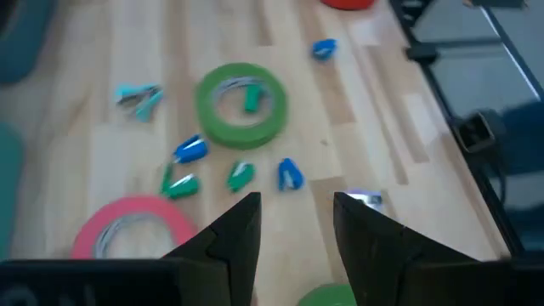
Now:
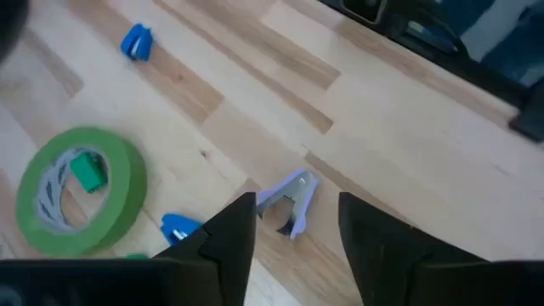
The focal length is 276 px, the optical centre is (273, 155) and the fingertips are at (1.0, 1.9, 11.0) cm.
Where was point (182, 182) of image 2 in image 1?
[301, 147]
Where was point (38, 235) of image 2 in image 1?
[207, 110]
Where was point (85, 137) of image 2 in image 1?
[265, 77]
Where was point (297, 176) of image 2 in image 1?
[372, 195]
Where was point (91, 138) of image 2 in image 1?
[268, 80]
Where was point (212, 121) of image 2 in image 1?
[340, 130]
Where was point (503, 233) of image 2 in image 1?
out of view
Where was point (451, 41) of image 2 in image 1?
[501, 192]
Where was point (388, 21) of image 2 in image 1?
[476, 155]
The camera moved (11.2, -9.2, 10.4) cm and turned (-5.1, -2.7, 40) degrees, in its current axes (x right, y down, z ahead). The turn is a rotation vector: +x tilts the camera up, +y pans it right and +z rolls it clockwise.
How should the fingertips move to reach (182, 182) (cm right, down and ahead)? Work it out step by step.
Same point in image 1: (301, 147)
Lens distortion: small
Corrected for the turn = (301, 147) rotated by (5.1, 2.7, -40) degrees = (293, 103)
Disparity in x = 293 - 182 = 111 px
Pixels from centre = 293 - 273 = 20 px
Depth = (focal length · move right - pixels from centre · move ahead) / disparity = (276 · 11.2 - 20 · 10.4) / 111 = (3091.2 - 208) / 111 = 2883.2 / 111 = 26.0 cm
Right of the camera = (x - centre x) · depth / focal length = (182 - 273) · 26.0 / 276 = -8.6 cm
Down from the camera = (y - centre y) · depth / focal length = (182 - 155) · 26.0 / 276 = 2.5 cm
Offset = (right, down, depth) - fingertips = (-8.6, 2.5, 26.0) - (1.0, 1.9, 11.0) = (-9.6, 0.6, 15.0) cm
Between the fingers? no
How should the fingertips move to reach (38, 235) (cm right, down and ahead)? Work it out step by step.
Same point in image 1: (207, 110)
Lens distortion: small
Corrected for the turn = (207, 110) rotated by (5.1, 2.7, -40) degrees = (197, 136)
Disparity in x = 197 - 38 = 159 px
Pixels from centre = 197 - 273 = -76 px
Depth = (focal length · move right - pixels from centre · move ahead) / disparity = (276 · 11.2 - (-76) · 10.4) / 159 = (3091.2 - (-790.4)) / 159 = 3881.6 / 159 = 24.4 cm
Right of the camera ≈ -21.1 cm
Down from the camera ≈ 7.2 cm
Offset = (right, down, depth) - fingertips = (-21.1, 7.2, 24.4) - (1.0, 1.9, 11.0) = (-22.1, 5.3, 13.4) cm
Between the fingers? no
